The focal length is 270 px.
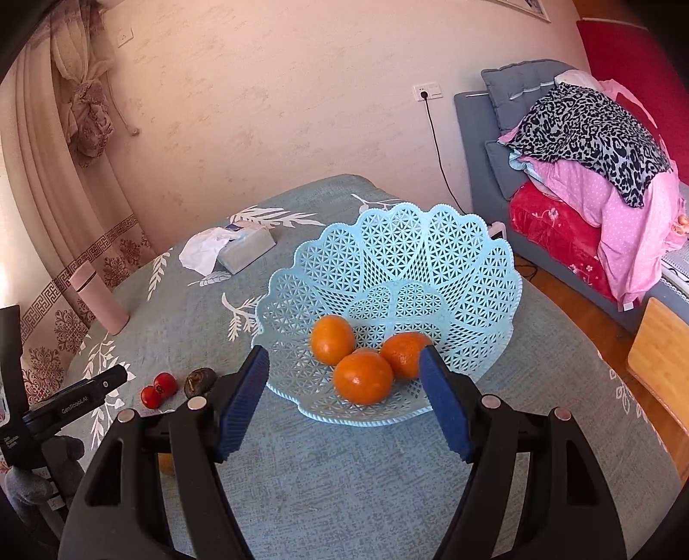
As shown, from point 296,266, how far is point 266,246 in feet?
0.592

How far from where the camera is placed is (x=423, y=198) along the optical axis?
1345 millimetres

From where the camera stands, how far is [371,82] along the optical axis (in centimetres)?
96.8

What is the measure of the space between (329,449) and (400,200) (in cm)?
38.9

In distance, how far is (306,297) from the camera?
26.4 cm

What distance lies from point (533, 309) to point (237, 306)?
0.336 metres

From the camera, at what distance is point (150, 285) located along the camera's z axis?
493 millimetres

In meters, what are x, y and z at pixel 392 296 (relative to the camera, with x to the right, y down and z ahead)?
(0.050, 0.013, 0.250)

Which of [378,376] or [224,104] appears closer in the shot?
[378,376]

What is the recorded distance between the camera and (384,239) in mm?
277

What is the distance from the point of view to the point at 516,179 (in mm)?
1059

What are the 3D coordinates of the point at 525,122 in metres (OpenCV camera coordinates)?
(0.940, -0.822, 0.920)

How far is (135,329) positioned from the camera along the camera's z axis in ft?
1.213

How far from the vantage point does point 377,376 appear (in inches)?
5.91

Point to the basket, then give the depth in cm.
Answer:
(474, 267), 20.7 cm

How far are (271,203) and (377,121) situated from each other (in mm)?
839

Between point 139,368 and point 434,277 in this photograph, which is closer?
point 434,277

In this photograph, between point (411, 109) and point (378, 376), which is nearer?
point (378, 376)
